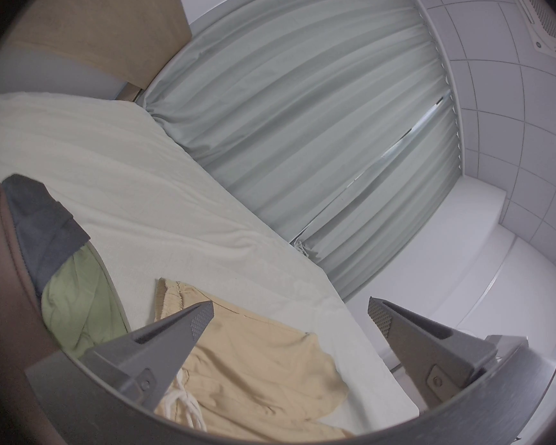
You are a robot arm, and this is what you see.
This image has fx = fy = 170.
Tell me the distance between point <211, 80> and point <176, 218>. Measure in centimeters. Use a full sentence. Point <176, 218> lies at a distance from point <211, 80> of about 83.2 cm.
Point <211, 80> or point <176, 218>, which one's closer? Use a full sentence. Depth-wise, of point <176, 218> and point <211, 80>, the nearer is point <176, 218>.
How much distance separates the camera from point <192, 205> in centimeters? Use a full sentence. Looking through the camera, point <192, 205> is about 51.2 cm away.
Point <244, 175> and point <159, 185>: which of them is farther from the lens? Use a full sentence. Of the pair point <244, 175> and point <159, 185>, the one farther out is point <244, 175>.
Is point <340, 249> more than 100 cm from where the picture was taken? yes
